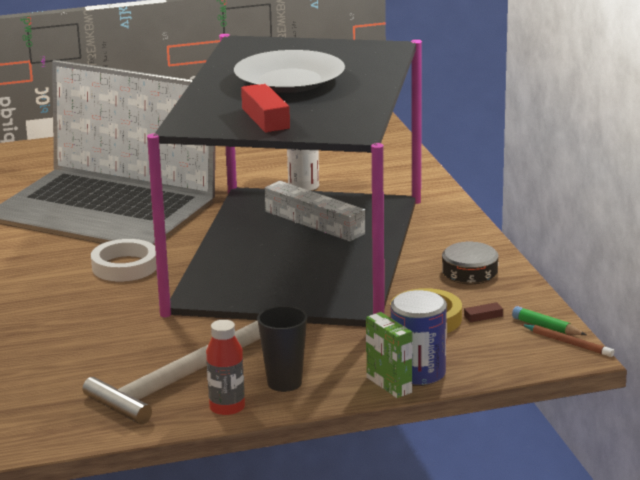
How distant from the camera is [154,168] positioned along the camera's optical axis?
7.564 feet

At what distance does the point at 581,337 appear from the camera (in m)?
2.32

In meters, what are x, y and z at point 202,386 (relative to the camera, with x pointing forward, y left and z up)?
(2.221, 0.158, -0.197)

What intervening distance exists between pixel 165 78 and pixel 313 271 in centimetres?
46.9

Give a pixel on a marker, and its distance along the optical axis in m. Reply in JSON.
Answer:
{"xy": [545, 321], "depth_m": 2.337}

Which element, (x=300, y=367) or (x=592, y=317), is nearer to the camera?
(x=300, y=367)

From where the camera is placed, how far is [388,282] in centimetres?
246.5

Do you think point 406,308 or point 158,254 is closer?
point 406,308

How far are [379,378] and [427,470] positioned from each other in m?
1.01

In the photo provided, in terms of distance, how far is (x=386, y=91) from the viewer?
95.82 inches

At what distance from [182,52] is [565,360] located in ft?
3.70

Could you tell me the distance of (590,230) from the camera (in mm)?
2983

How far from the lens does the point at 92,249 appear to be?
8.599 ft

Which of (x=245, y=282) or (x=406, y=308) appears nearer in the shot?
(x=406, y=308)

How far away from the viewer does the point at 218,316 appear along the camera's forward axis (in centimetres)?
239.8

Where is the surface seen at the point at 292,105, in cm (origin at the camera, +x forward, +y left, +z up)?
(239.0, 4.0, 19.5)

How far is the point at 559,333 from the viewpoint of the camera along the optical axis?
2.31 meters

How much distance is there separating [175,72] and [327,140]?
886mm
